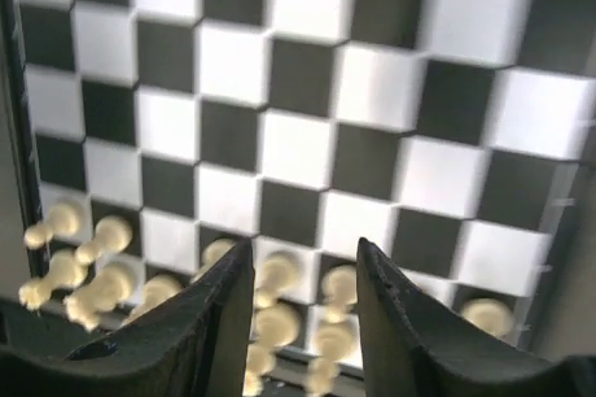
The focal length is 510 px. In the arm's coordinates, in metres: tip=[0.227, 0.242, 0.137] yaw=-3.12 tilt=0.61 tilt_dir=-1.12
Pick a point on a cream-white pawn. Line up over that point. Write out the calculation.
Cream-white pawn: at (64, 221)
Going straight down, the gripper lands at: (368, 159)
Gap right in the image ~ -0.178 m
Gap up in the image ~ -0.052 m
Image right, in the arm's axes = (cos(yaw), sin(yaw)) = (cos(-3.12), sin(-3.12)) = (-1.000, -0.022)
Image up, in the arm's axes = (-sin(yaw), cos(yaw)) = (0.022, -1.000)
Move = gap right * image right + gap up * image up = -0.178 * (-1.000, -0.022) + (-0.052) * (0.022, -1.000) = (0.177, 0.056) m
Goal = tip + move = (0.227, 0.242) + (0.177, 0.056) = (0.404, 0.298) m
Length of the move = sqrt(0.177**2 + 0.056**2) = 0.186 m
Lined up before the move (within 0.02 m)? 0.186 >= 0.02, so no
